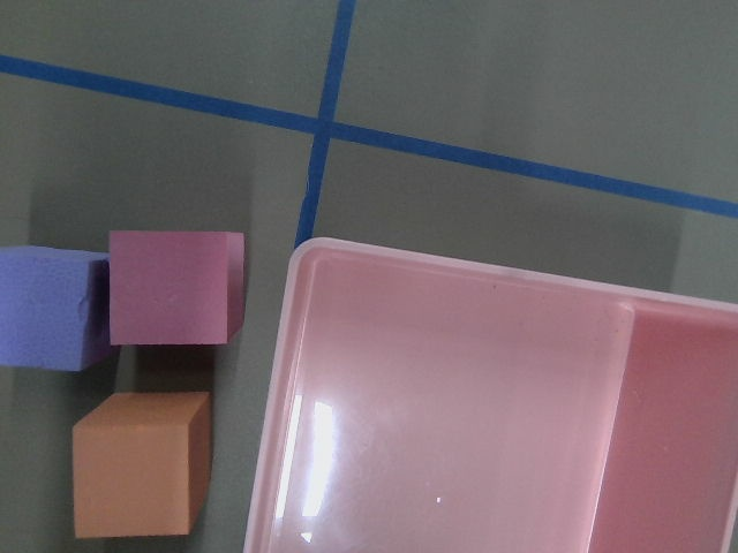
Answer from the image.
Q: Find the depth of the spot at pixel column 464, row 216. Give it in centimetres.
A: 35 cm
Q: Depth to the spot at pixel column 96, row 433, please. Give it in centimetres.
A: 28 cm
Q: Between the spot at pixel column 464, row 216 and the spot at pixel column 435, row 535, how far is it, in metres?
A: 0.22 m
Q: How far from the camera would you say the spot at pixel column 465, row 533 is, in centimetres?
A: 36 cm
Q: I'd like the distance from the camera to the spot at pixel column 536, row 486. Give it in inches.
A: 14 in
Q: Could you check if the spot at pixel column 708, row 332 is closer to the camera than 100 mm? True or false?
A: False
